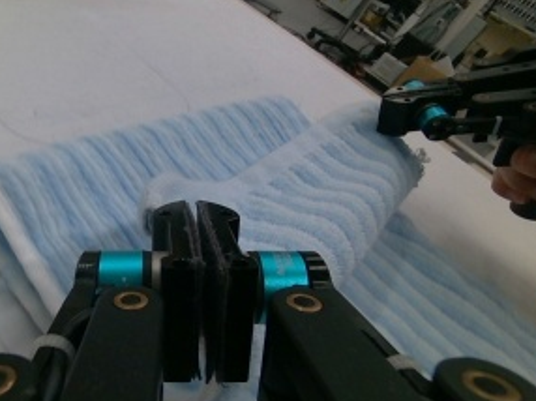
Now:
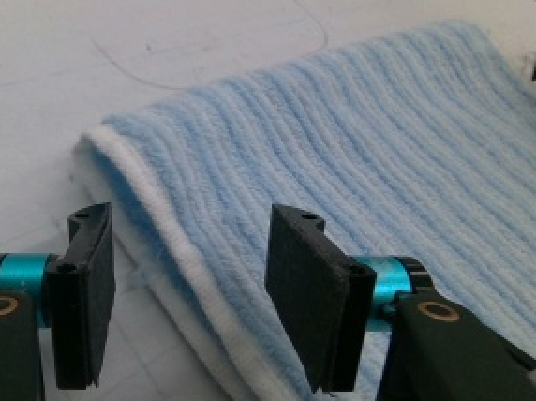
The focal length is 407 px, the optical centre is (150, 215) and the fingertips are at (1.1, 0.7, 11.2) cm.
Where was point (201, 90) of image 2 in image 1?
[60, 144]
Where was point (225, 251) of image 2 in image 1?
[69, 259]
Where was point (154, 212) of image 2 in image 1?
[7, 231]
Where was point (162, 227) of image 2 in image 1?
[13, 242]
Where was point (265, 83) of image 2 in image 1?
[115, 138]
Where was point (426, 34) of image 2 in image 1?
[252, 105]
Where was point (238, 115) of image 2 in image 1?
[90, 161]
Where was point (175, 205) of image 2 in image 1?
[27, 226]
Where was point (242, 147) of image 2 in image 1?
[93, 183]
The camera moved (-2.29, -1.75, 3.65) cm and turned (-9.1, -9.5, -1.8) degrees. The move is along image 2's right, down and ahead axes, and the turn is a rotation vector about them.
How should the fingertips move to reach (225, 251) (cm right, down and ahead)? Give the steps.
Match in image 1: (69, 259)
Lens distortion: small
With the camera's turn undone = (69, 259) rotated by (9.1, 9.5, 1.8) degrees = (138, 192)
Disparity in x = 138 - 225 = -87 px
Pixels from centre = 138 - 150 = -12 px
Depth = (focal length · move right - pixels from centre · move ahead) / disparity = (407 · (-2.29) - (-12) · 3.65) / (-87) = (-932.03 - (-43.8)) / (-87) = -888.23 / (-87) = 10.2 cm
Right of the camera = (x - centre x) · depth / focal length = (225 - 150) · 10.2 / 407 = 1.9 cm
Down from the camera = (y - centre y) · depth / focal length = (251 - 215) · 10.2 / 407 = 0.9 cm
From the fingertips = (right, down, depth) - fingertips = (1.9, 0.9, 10.2) - (1.1, 0.7, 11.2) = (0.8, 0.2, -1.0) cm
Between the fingers? yes
